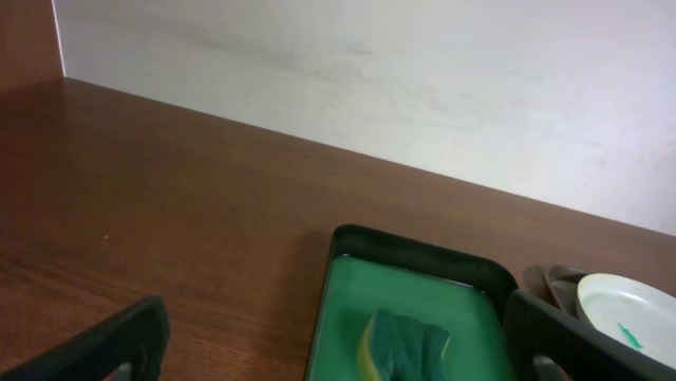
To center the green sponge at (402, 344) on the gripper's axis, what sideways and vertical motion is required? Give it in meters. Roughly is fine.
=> Right 0.05 meters; down 0.14 meters.
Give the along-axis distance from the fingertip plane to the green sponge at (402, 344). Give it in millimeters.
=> 110 millimeters.
